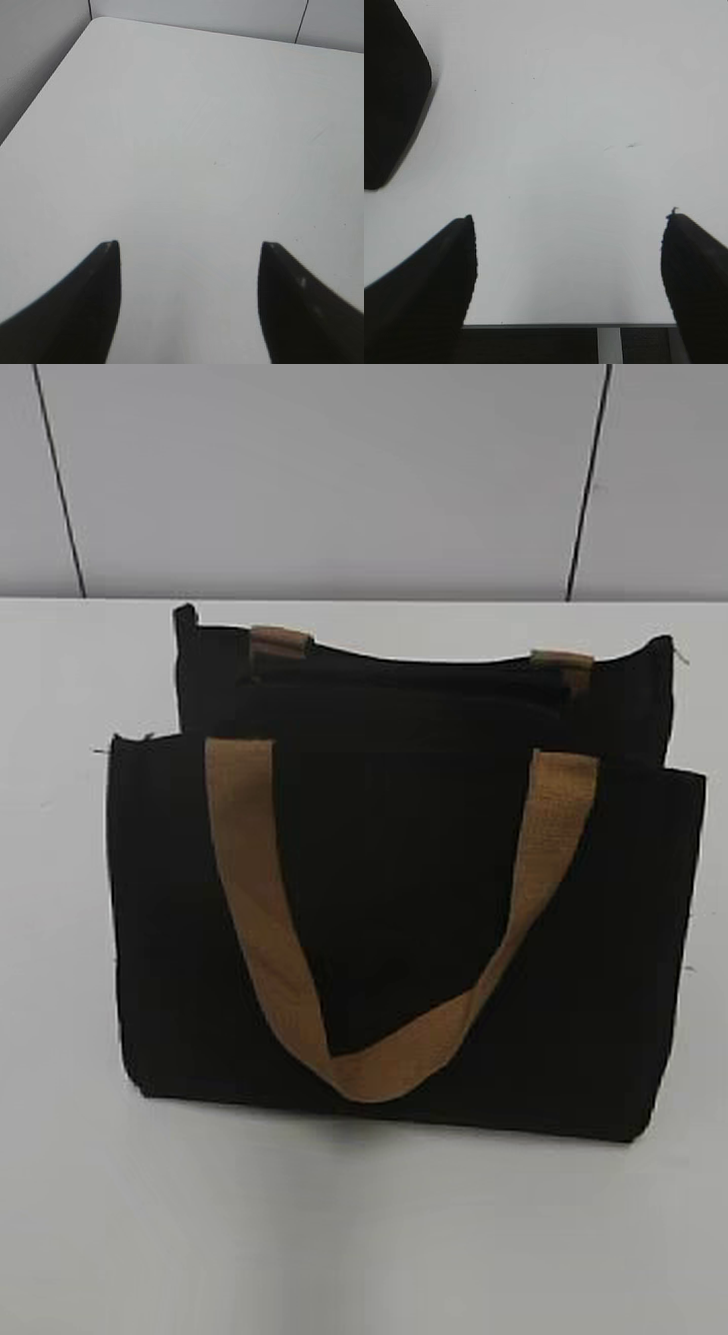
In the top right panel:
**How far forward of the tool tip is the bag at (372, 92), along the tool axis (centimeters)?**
21.2

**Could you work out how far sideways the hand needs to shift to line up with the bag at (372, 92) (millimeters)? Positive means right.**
-159

